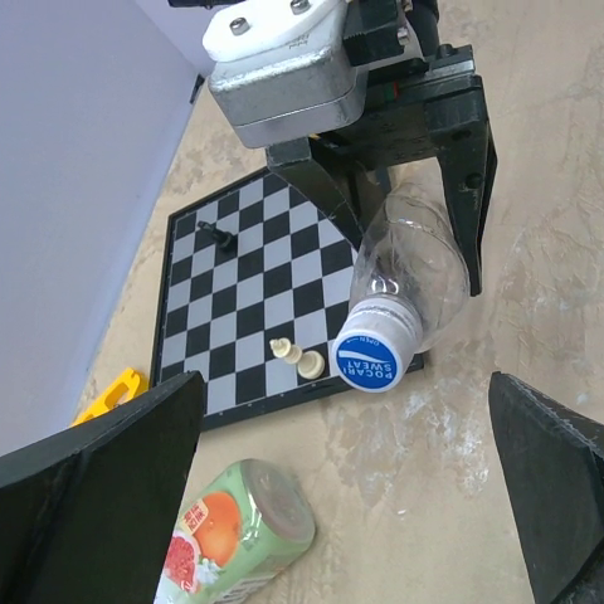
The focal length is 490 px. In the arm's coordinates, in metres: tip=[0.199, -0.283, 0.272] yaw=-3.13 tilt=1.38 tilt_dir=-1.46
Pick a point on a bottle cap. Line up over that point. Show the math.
Bottle cap: pixel (376, 345)
Going straight down, the gripper lands at: (528, 497)
Error right in the image ≈ -0.003 m
Error up in the image ≈ 0.025 m
Image right, in the arm's axes = (cos(yaw), sin(yaw)) = (cos(-3.13), sin(-3.13)) = (-1.000, -0.012)
Image up, in the arm's axes = (-sin(yaw), cos(yaw)) = (0.012, -1.000)
Move = error right * image right + error up * image up = -0.003 * (-1.000, -0.012) + 0.025 * (0.012, -1.000) = (0.003, -0.025) m
New position = tip + move = (0.199, -0.283) + (0.003, -0.025) = (0.202, -0.308) m
Distance to move = sqrt(0.003^2 + (-0.025)^2) = 0.025 m
Lined up already (within 0.02 m)? 0.025 >= 0.02, so no
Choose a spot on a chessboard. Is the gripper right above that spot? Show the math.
Chessboard: pixel (278, 279)
Going straight down, the gripper lands at: (528, 497)
Error right in the image ≈ -0.215 m
Error up in the image ≈ 0.228 m
Image right, in the arm's axes = (cos(yaw), sin(yaw)) = (cos(-3.13), sin(-3.13)) = (-1.000, -0.012)
Image up, in the arm's axes = (-sin(yaw), cos(yaw)) = (0.012, -1.000)
Move = error right * image right + error up * image up = -0.215 * (-1.000, -0.012) + 0.228 * (0.012, -1.000) = (0.218, -0.225) m
New position = tip + move = (0.199, -0.283) + (0.218, -0.225) = (0.417, -0.508) m
Distance to move = sqrt(0.218^2 + (-0.225)^2) = 0.313 m
Lined up (within 0.02 m)? 0.313 >= 0.02, so no
